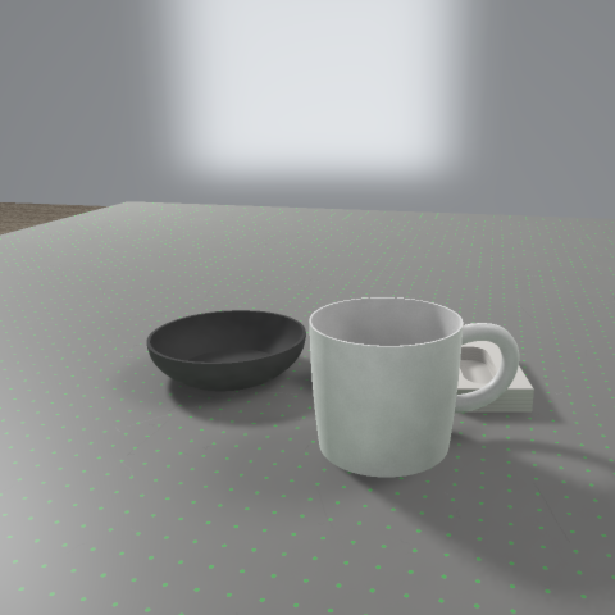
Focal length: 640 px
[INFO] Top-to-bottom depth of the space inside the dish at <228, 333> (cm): 2.5
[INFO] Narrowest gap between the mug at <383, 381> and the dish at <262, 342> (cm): 5.2
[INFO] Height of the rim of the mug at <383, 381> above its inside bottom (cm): 6.9
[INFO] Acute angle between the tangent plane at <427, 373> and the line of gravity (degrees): 1
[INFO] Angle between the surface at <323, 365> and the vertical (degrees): 2
